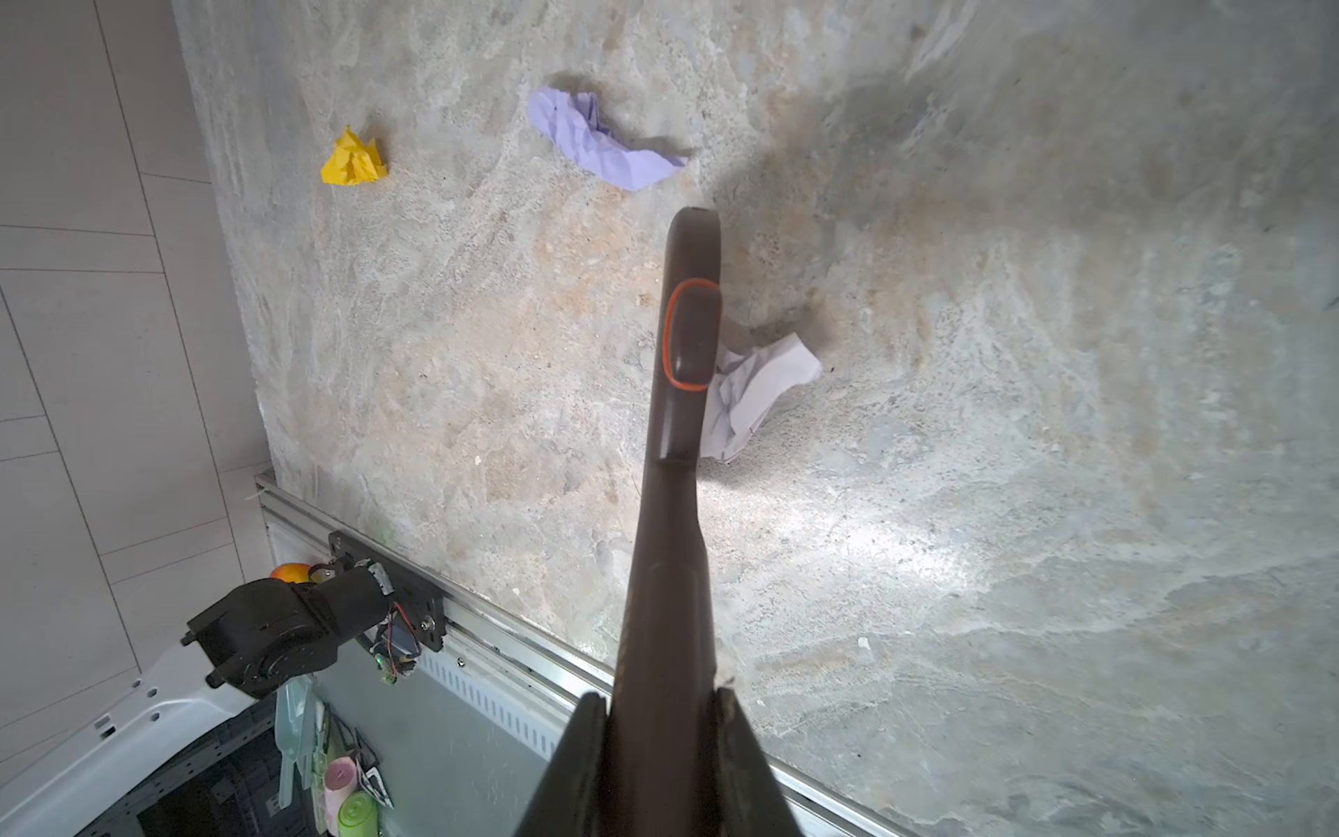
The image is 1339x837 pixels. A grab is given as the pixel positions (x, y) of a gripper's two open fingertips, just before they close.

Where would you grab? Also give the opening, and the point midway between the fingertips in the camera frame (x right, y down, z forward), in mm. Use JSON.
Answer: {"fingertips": [[338, 189], [390, 149]], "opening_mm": 80, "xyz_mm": [-220, -206, 365]}

